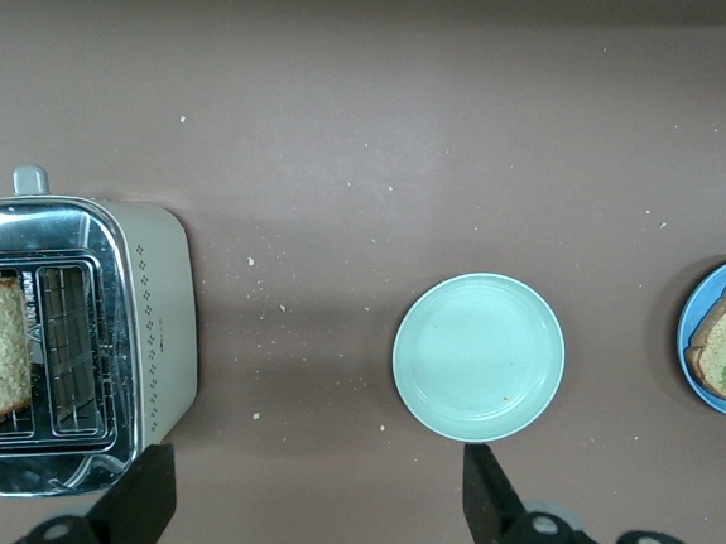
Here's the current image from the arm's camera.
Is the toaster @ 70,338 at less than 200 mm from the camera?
no
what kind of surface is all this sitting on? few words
A plain grey-brown surface with crumbs
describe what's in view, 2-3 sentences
A chrome and off-white toaster with a slice of bread in one slot sits at the left, and an empty mint-green plate is right of centre. A blue plate with bread on it is cut off by the right edge. Crumbs are scattered across the surface, and two dark gripper fingers show at the bottom.
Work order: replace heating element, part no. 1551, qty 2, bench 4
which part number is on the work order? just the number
1551
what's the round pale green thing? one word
Plate
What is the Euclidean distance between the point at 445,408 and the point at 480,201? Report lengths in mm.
247 mm
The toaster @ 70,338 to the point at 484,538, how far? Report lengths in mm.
399 mm
